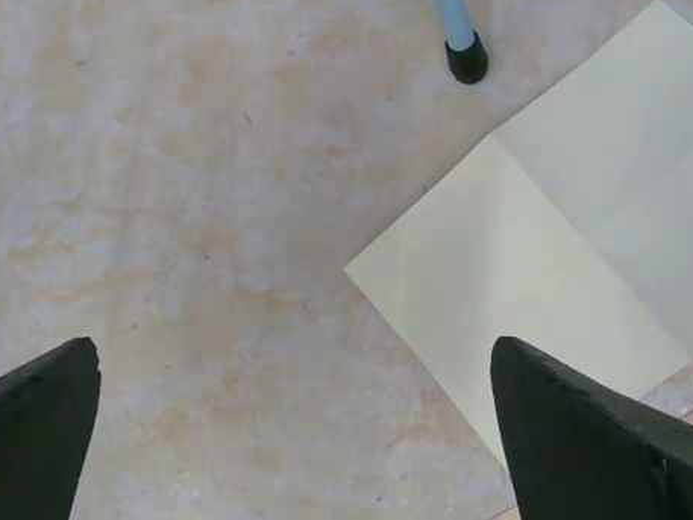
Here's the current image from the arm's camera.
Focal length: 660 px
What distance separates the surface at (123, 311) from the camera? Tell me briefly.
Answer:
That's 39.5 cm.
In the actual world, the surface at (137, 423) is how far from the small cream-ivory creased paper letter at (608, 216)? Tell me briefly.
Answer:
28.8 cm or so.
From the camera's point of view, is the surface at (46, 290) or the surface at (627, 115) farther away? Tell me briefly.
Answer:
I'd go with the surface at (46, 290).
